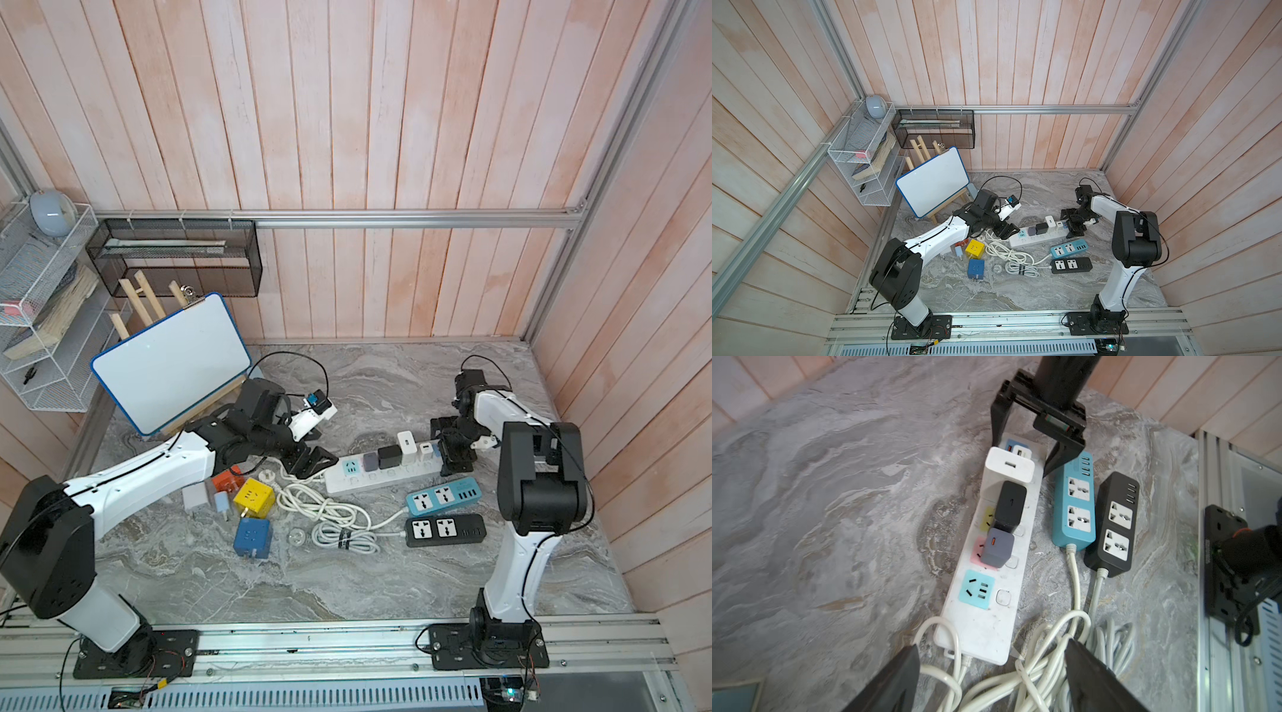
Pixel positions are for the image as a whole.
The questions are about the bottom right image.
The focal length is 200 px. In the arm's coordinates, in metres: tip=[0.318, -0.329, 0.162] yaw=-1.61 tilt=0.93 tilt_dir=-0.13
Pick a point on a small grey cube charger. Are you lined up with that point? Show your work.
Small grey cube charger: pixel (997, 548)
Where the gripper would land if it went straight down: (977, 645)
Gap right in the picture ≈ 0.016 m
Gap up in the picture ≈ 0.084 m
Picture right, in the arm's axes = (cos(yaw), sin(yaw)) = (cos(-1.61), sin(-1.61)) = (-0.039, -0.999)
Picture up, in the arm's axes = (-sin(yaw), cos(yaw)) = (0.999, -0.039)
Move = gap right × picture right + gap up × picture up = 0.016 × (-0.039, -0.999) + 0.084 × (0.999, -0.039) = (0.083, -0.019) m
New position = tip + move = (0.318, -0.329) + (0.083, -0.019) = (0.401, -0.348) m
Distance to move = √(0.083² + (-0.019)²) = 0.085 m
Lined up (within 0.02 m)? 0.085 ≥ 0.02, so no
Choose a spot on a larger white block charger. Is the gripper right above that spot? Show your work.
Larger white block charger: pixel (1009, 468)
Where the gripper would land if it went straight down: (977, 645)
Gap right in the picture ≈ 0.028 m
Gap up in the picture ≈ 0.164 m
Picture right, in the arm's axes = (cos(yaw), sin(yaw)) = (cos(-1.61), sin(-1.61)) = (-0.039, -0.999)
Picture up, in the arm's axes = (-sin(yaw), cos(yaw)) = (0.999, -0.039)
Move = gap right × picture right + gap up × picture up = 0.028 × (-0.039, -0.999) + 0.164 × (0.999, -0.039) = (0.163, -0.034) m
New position = tip + move = (0.318, -0.329) + (0.163, -0.034) = (0.481, -0.363) m
Distance to move = √(0.163² + (-0.034)²) = 0.167 m
Lined up (within 0.02 m)? 0.167 ≥ 0.02, so no
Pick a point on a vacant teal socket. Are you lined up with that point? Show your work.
Vacant teal socket: pixel (976, 590)
Where the gripper would land if it went straight down: (977, 645)
Gap right in the picture ≈ -0.002 m
Gap up in the picture ≈ 0.051 m
Picture right, in the arm's axes = (cos(yaw), sin(yaw)) = (cos(-1.61), sin(-1.61)) = (-0.039, -0.999)
Picture up, in the arm's axes = (-sin(yaw), cos(yaw)) = (0.999, -0.039)
Move = gap right × picture right + gap up × picture up = -0.002 × (-0.039, -0.999) + 0.051 × (0.999, -0.039) = (0.051, 0.000) m
New position = tip + move = (0.318, -0.329) + (0.051, 0.000) = (0.369, -0.329) m
Distance to move = √(0.051² + 0.000²) = 0.051 m
Lined up (within 0.02 m)? 0.051 ≥ 0.02, so no
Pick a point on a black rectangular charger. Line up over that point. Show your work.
Black rectangular charger: pixel (1009, 503)
Where the gripper would land if it went straight down: (977, 645)
Gap right in the picture ≈ 0.028 m
Gap up in the picture ≈ 0.126 m
Picture right, in the arm's axes = (cos(yaw), sin(yaw)) = (cos(-1.61), sin(-1.61)) = (-0.039, -0.999)
Picture up, in the arm's axes = (-sin(yaw), cos(yaw)) = (0.999, -0.039)
Move = gap right × picture right + gap up × picture up = 0.028 × (-0.039, -0.999) + 0.126 × (0.999, -0.039) = (0.125, -0.033) m
New position = tip + move = (0.318, -0.329) + (0.125, -0.033) = (0.443, -0.362) m
Distance to move = √(0.125² + (-0.033)²) = 0.129 m
Already lined up (within 0.02 m)? 0.129 ≥ 0.02, so no
